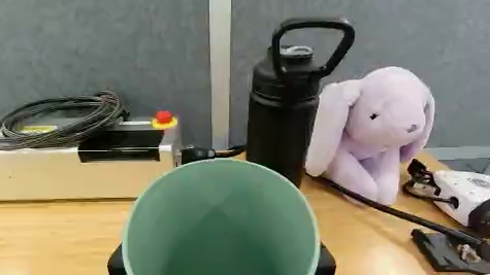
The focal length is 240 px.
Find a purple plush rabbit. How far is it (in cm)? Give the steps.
Location: (373, 121)
Edge pixels: (346, 186), (393, 67)
Size in the image = √((393 − 346)² + (186 − 67)²) = 128 px
Actual size ≈ 19.6 cm
Depth = focal length × actual size / size in the image = 240 × 19.6 / 128 = 36.8 cm
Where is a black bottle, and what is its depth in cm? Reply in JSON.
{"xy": [287, 77], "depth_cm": 21.4}
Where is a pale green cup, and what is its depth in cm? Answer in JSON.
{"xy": [220, 239], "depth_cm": 15.1}
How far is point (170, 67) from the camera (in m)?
0.527
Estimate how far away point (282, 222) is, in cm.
12.2
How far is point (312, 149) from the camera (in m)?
0.409
